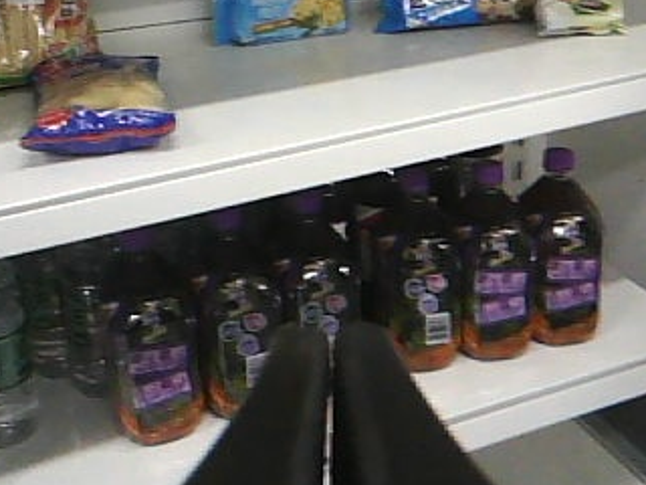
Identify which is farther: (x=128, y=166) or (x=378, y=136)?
(x=378, y=136)

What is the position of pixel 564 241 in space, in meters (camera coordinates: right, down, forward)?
(0.235, -0.001, 0.980)

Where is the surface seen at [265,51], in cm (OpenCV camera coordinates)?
(-5.9, -19.3, 100.0)

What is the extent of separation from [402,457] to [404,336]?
905mm

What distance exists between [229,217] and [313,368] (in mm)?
818

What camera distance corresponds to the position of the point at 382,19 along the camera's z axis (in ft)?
3.59

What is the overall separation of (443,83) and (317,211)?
17.5 cm

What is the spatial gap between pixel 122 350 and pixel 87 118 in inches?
9.09

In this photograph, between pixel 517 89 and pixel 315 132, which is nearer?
pixel 315 132

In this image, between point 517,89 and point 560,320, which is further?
point 560,320

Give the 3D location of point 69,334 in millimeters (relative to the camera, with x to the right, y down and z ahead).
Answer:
(-250, 90, 999)

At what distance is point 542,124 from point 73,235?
0.40 metres

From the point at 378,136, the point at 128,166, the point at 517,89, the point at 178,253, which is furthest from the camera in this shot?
the point at 178,253

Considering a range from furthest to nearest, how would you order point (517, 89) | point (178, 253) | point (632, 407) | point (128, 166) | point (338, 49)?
1. point (632, 407)
2. point (338, 49)
3. point (178, 253)
4. point (517, 89)
5. point (128, 166)

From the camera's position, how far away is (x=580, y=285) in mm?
1004

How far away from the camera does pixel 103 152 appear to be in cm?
76.2

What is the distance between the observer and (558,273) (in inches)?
39.08

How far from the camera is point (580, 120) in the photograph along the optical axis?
86.8 centimetres

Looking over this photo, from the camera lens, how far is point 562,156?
3.275 feet

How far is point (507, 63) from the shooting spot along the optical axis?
36.61 inches

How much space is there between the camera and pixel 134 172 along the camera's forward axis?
0.73 meters

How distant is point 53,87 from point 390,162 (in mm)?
286

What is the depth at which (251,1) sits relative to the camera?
3.234 ft
